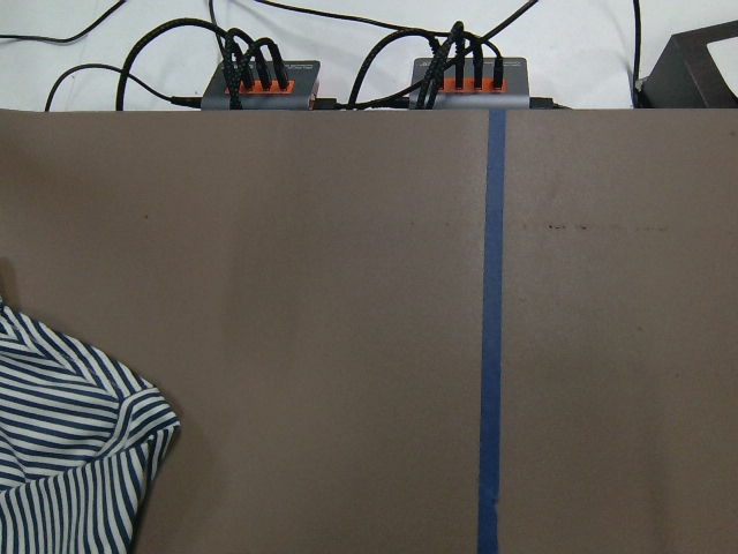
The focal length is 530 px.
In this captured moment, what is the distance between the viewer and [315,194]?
328mm

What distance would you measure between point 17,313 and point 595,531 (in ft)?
1.12

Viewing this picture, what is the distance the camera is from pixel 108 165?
1.152 ft

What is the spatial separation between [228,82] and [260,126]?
2.54 inches

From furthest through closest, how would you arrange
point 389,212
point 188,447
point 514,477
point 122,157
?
point 122,157, point 389,212, point 188,447, point 514,477

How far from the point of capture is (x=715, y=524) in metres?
0.25

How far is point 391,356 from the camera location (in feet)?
0.96

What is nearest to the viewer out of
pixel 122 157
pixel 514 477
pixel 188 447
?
pixel 514 477

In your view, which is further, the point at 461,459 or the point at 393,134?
the point at 393,134

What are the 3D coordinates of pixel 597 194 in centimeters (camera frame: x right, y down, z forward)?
(13.2, -4.7, 30.9)

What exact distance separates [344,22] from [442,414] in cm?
38.4

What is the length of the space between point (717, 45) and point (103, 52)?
533 millimetres

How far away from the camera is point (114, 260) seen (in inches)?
12.97

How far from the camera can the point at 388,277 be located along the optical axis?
30.7 centimetres

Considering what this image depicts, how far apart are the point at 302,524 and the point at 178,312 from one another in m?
0.14

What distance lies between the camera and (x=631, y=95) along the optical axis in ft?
1.46

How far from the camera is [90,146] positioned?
358 millimetres

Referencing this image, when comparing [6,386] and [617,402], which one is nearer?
[617,402]

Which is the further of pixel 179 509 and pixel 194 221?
pixel 194 221

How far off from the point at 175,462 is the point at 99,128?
0.746ft

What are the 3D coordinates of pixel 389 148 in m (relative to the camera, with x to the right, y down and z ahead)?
(0.012, -0.079, 0.333)

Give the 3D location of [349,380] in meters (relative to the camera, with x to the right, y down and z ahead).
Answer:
(-0.011, 0.057, 0.291)

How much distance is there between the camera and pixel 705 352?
10.85 inches
